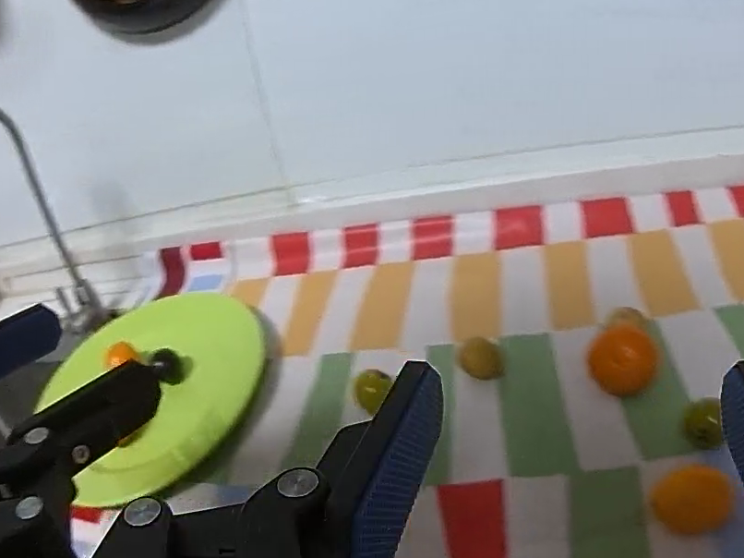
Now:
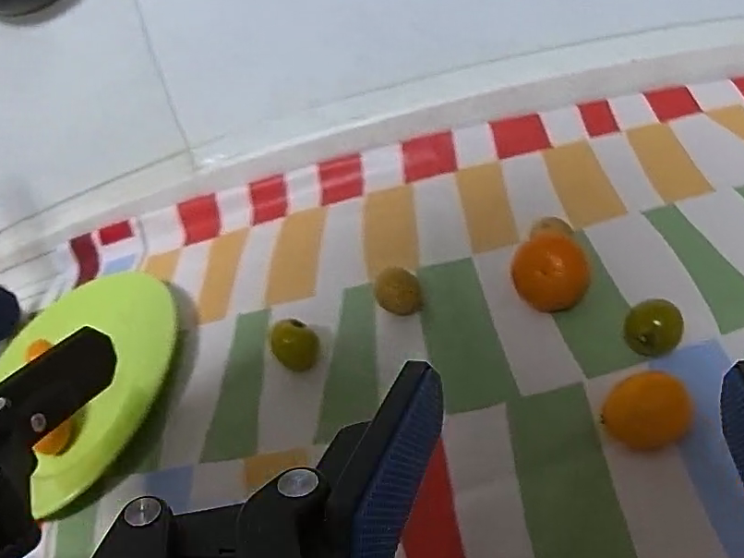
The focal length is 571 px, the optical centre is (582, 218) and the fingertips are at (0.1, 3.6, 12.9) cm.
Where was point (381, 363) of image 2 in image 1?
[457, 425]
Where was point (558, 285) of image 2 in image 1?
[627, 373]
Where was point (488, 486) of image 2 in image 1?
[539, 547]
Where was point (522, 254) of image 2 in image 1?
[598, 340]
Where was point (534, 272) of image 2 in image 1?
[607, 359]
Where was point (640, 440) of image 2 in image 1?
[682, 523]
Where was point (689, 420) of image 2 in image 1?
[728, 512]
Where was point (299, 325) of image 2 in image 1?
[382, 376]
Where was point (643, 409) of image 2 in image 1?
[689, 496]
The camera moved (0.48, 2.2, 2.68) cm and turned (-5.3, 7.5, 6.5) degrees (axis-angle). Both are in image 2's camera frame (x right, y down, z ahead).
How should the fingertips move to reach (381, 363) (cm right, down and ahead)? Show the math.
In image 1: (457, 425)
Lens distortion: too large to triangulate
Depth ≈ 27.9 cm
Right of the camera ≈ -10.5 cm
Down from the camera ≈ 7.6 cm
From the fingertips = (right, down, depth) - fingertips = (-10.5, 7.6, 27.9) - (0.1, 3.6, 12.9) = (-10.6, 4.0, 15.0) cm
Between the fingers? no
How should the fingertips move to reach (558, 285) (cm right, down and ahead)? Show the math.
In image 1: (627, 373)
Lens distortion: too large to triangulate
Depth ≈ 28.4 cm
Right of the camera = (x - centre x) × depth / focal length = (558 - 582) × 28.4 / 571 = -1.2 cm
Down from the camera = (y - centre y) × depth / focal length = (285 - 218) × 28.4 / 571 = 3.3 cm
From the fingertips = (right, down, depth) - fingertips = (-1.2, 3.3, 28.4) - (0.1, 3.6, 12.9) = (-1.3, -0.3, 15.5) cm
Between the fingers? no
